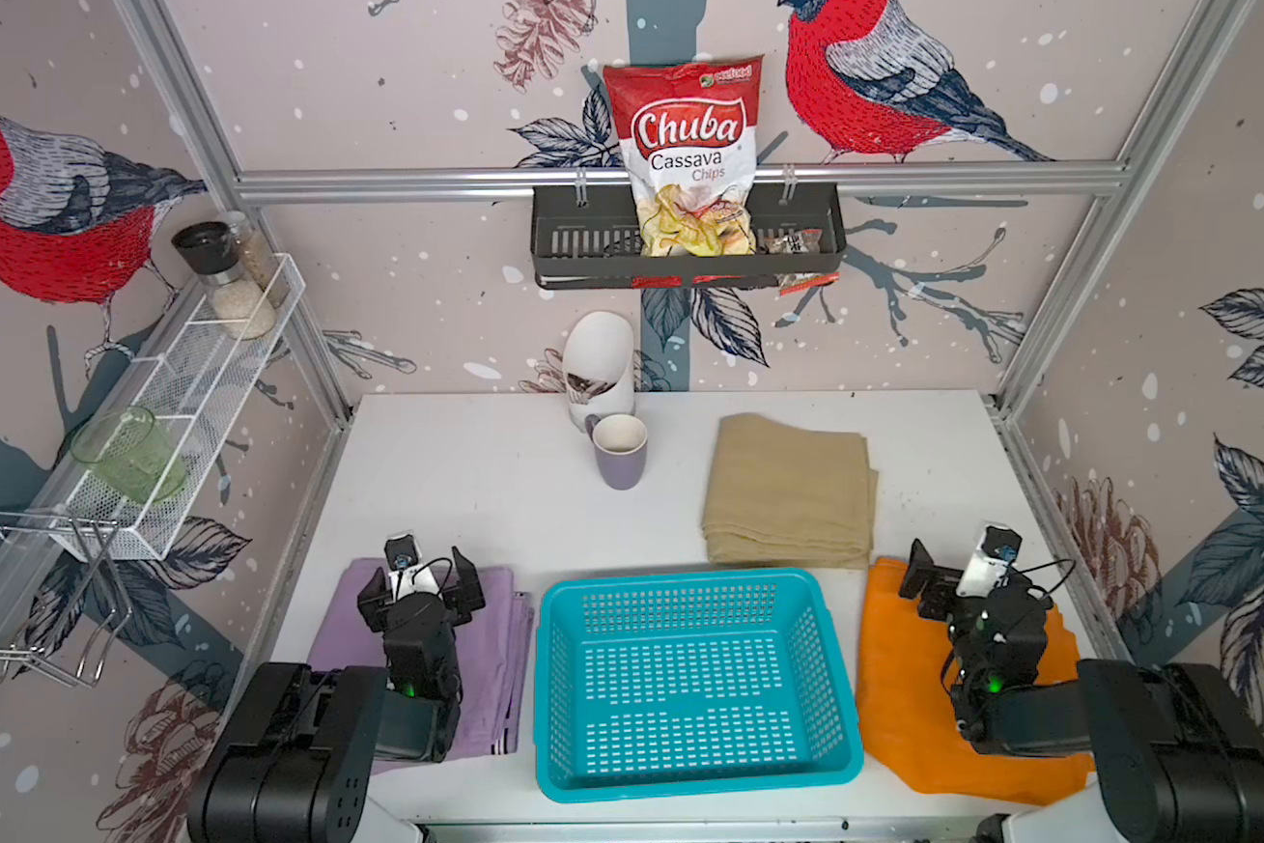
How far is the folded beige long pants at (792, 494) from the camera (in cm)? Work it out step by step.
Endpoints: (707, 485), (877, 503)
Actual size ≈ 25.5 cm
Apparent size = √((877 - 707)² + (503 - 485)²) = 171 px
Focal length ≈ 700 px
Distance from the camera = focal length × actual size / apparent size = 700 × 25.5 / 171 = 104.4 cm
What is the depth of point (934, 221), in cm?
104.4
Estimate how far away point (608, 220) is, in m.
0.967
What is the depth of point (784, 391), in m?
1.257
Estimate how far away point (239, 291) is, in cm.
85.6
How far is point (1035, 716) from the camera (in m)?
0.631
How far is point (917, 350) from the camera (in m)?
1.225
